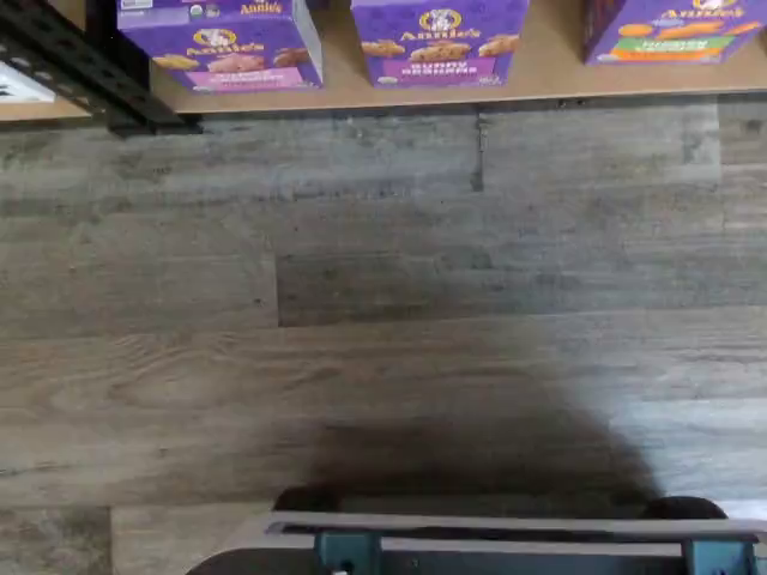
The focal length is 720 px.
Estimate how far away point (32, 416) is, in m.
0.84
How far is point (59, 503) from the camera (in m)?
0.83
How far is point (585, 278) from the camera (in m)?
0.81
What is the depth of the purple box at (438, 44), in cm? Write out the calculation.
Physical size ~ 13.7 cm
Opposite edges: (362, 44), (517, 44)
Apparent size = 517 - 362 = 155 px
Distance = focal length * physical size / apparent size = 720 * 13.7 / 155 = 63.6 cm
